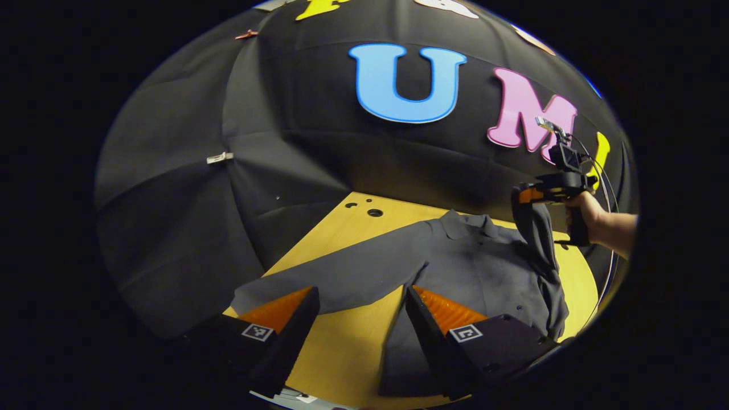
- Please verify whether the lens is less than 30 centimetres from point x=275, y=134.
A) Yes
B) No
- B
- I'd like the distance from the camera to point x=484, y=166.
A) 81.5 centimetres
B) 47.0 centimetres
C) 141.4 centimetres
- B
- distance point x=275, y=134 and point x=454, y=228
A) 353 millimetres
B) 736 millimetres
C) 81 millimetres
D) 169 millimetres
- B
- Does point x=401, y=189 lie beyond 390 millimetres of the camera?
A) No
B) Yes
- B
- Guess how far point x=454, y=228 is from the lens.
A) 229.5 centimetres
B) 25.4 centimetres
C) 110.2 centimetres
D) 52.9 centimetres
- D
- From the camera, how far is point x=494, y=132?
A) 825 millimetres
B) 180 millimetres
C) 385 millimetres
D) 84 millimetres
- C
